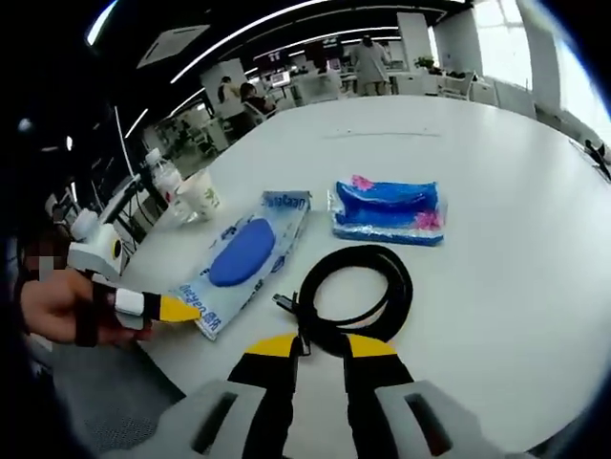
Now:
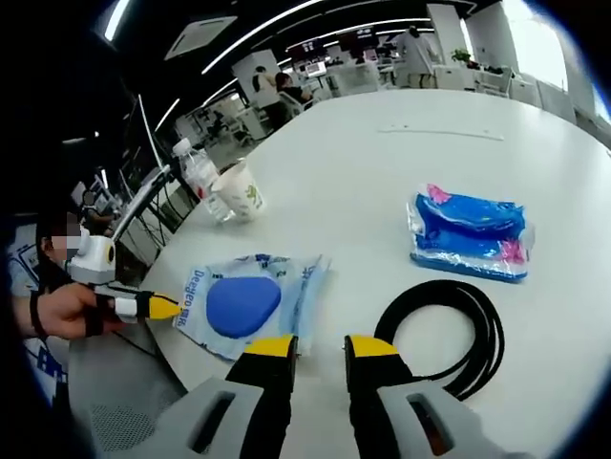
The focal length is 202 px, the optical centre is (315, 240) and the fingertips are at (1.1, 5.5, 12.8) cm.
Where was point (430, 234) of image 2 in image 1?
[349, 213]
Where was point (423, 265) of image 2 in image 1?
[342, 237]
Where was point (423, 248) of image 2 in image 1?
[342, 223]
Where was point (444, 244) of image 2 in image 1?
[361, 219]
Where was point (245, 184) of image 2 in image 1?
[205, 187]
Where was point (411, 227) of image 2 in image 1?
[331, 208]
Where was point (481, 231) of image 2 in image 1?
[395, 206]
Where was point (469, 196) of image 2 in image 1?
[393, 182]
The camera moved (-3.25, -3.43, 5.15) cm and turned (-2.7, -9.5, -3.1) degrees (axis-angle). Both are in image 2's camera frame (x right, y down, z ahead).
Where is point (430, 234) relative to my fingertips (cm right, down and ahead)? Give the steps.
In image 1: (349, 213)
Lens distortion: too large to triangulate
Depth ≈ 17.6 cm
Right of the camera ≈ 11.2 cm
Down from the camera ≈ -0.5 cm
Offset = (right, down, depth) − fingertips = (11.2, -0.5, 17.6) − (1.1, 5.5, 12.8) = (10.1, -6.0, 4.8) cm
Would closing now pinch that exact spot? no
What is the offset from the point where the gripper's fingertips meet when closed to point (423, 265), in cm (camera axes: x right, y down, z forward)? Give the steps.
In image 1: (342, 237)
Lens distortion: too large to triangulate
Depth ≈ 17.1 cm
Right of the camera ≈ 10.2 cm
Down from the camera ≈ 2.4 cm
Offset = (right, down, depth) − fingertips = (10.2, 2.4, 17.1) − (1.1, 5.5, 12.8) = (9.1, -3.1, 4.3) cm
Would closing now pinch that exact spot? no
